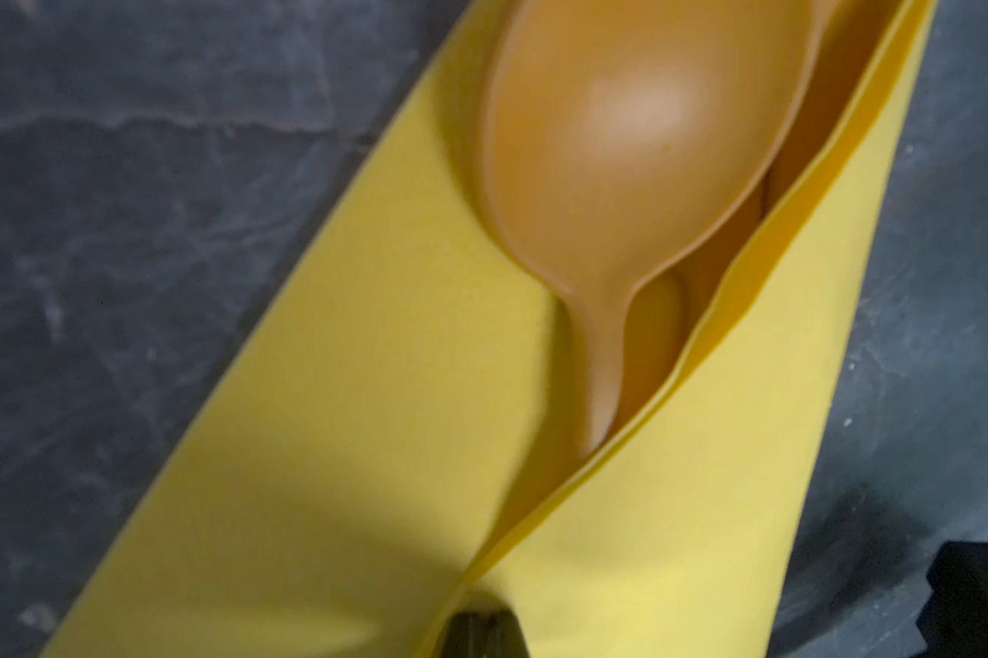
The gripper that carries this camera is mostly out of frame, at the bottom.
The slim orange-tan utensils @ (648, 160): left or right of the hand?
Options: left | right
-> right
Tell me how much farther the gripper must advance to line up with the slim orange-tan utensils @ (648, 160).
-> 0.5 centimeters
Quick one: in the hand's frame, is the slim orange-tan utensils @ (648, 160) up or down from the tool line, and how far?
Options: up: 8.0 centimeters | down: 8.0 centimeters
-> up: 8.0 centimeters
